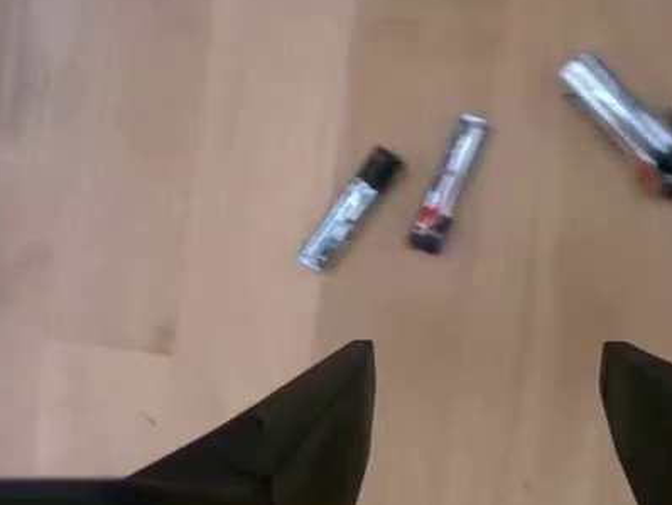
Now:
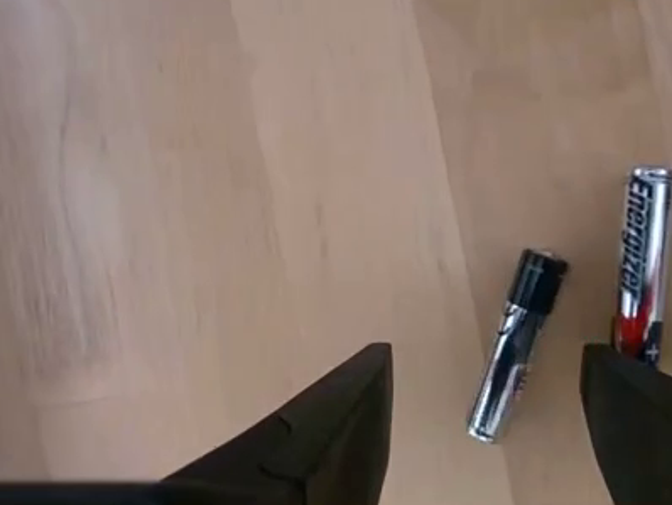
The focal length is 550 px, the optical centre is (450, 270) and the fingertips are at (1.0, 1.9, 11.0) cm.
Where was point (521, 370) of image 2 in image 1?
[354, 226]
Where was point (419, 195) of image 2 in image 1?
[320, 84]
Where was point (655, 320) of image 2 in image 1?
[448, 215]
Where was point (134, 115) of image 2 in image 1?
out of view
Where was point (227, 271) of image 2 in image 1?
[151, 93]
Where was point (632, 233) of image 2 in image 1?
[448, 153]
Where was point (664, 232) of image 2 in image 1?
[467, 160]
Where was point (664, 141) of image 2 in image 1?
[494, 104]
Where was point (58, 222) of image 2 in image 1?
[13, 8]
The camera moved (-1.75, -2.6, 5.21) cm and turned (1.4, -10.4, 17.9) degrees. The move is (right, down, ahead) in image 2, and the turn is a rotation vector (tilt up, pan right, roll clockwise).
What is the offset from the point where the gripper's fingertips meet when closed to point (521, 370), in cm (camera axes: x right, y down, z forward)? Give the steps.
Match in image 1: (354, 226)
Lens distortion: small
Without the rotation = (354, 226) rotated by (-1.4, 10.4, -17.9) degrees = (447, 256)
Disparity in y = 256 - 370 = -114 px
Pixels from centre = 256 - 270 = -14 px
Depth = (focal length * move down - pixels from centre * move ahead) / disparity = (550 * (-2.6) - (-14) * 5.21) / (-114) = (-1430 - (-72.94)) / (-114) = -1357.06 / (-114) = 11.9 cm
Right of the camera = (x - centre x) * depth / focal length = (521 - 450) * 11.9 / 550 = 1.5 cm
Down from the camera = (y - centre y) * depth / focal length = (370 - 270) * 11.9 / 550 = 2.2 cm
Offset = (right, down, depth) - fingertips = (1.5, 2.2, 11.9) - (1.0, 1.9, 11.0) = (0.5, 0.3, 0.9) cm
Is that point where the fingertips would close? maybe
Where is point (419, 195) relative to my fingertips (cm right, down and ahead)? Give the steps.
Match in image 1: (320, 84)
Lens distortion: small
Without the rotation = (320, 84) rotated by (-1.4, 10.4, -17.9) degrees = (375, 136)
Disparity in y = 136 - 195 = -59 px
Pixels from centre = 136 - 270 = -134 px
Depth = (focal length * move down - pixels from centre * move ahead) / disparity = (550 * (-2.6) - (-134) * 5.21) / (-59) = (-1430 - (-698.14)) / (-59) = -731.86 / (-59) = 12.4 cm
Right of the camera = (x - centre x) * depth / focal length = (419 - 450) * 12.4 / 550 = -0.7 cm
Down from the camera = (y - centre y) * depth / focal length = (195 - 270) * 12.4 / 550 = -1.7 cm
Offset = (right, down, depth) - fingertips = (-0.7, -1.7, 12.4) - (1.0, 1.9, 11.0) = (-1.7, -3.6, 1.4) cm
Is that point where the fingertips would close? no
